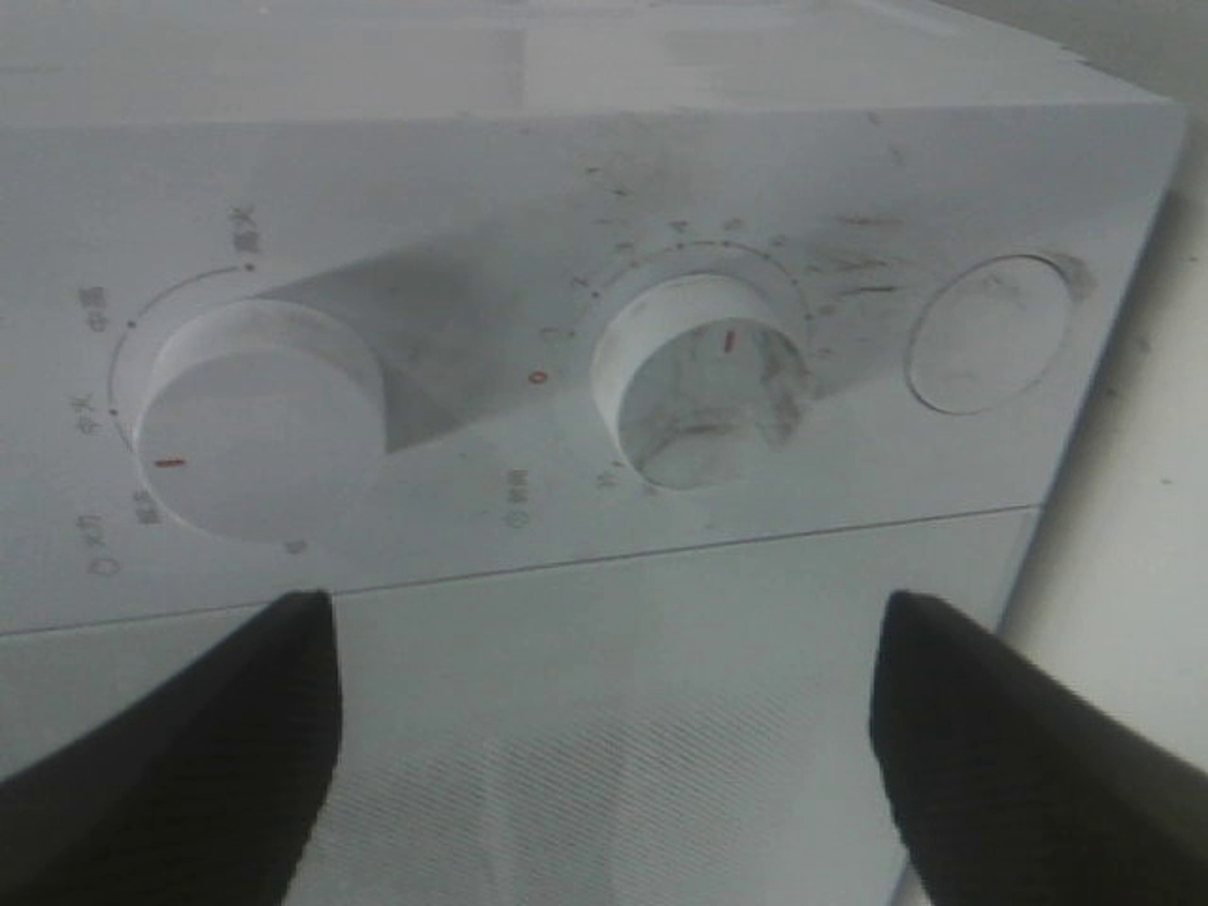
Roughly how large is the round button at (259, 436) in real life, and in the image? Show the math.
Physical size ~ 3.8 cm
Endpoints: (227, 534), (302, 309)
Apparent size = sqrt((302 - 227)**2 + (534 - 309)**2) = 237 px
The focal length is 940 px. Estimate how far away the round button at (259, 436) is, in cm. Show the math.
Distance = focal length * physical size / apparent size = 940 * 3.8 / 237 = 15.1 cm
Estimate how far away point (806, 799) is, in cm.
26.6
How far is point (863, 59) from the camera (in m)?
0.190
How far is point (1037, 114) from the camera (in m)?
0.166
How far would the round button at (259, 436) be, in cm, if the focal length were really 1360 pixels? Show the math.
Distance = focal length * physical size / apparent size = 1360 * 3.8 / 237 = 21.8 cm
